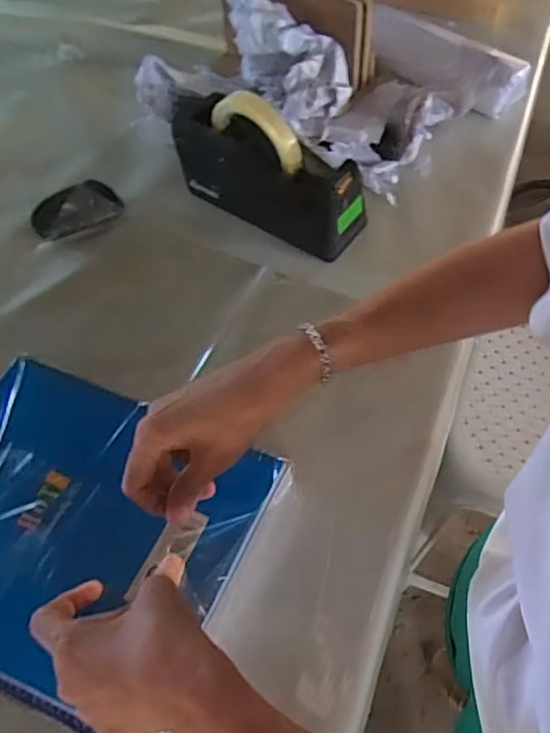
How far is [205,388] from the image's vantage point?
0.38 metres

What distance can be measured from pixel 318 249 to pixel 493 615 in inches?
15.62

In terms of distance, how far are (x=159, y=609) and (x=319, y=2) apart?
65.8 centimetres

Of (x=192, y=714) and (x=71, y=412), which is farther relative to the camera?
(x=71, y=412)

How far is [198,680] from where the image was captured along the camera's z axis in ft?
0.99

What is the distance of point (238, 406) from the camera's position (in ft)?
1.23

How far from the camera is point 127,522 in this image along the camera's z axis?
0.44m

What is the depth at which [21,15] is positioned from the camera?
0.86 meters

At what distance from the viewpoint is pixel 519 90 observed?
685mm

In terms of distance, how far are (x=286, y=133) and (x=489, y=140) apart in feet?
0.93

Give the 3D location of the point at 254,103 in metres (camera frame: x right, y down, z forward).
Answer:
(-0.014, -0.248, 0.559)

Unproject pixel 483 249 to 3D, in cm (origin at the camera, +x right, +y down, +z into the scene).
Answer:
(14.0, -7.8, 36.5)

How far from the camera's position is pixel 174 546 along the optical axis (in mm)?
427

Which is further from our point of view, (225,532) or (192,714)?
(225,532)

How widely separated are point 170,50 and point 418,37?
33.0 cm

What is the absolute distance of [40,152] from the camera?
29.31 inches

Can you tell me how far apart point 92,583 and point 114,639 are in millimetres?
80

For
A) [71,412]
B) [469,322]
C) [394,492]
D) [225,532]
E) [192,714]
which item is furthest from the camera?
[394,492]

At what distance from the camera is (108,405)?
19.36 inches

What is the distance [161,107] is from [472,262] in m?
0.49

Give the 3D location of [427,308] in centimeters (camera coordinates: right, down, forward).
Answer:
(10.2, -3.8, 36.9)

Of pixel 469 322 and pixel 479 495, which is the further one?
pixel 479 495

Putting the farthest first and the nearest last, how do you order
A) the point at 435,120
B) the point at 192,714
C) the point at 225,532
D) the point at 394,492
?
the point at 435,120 > the point at 394,492 > the point at 225,532 > the point at 192,714
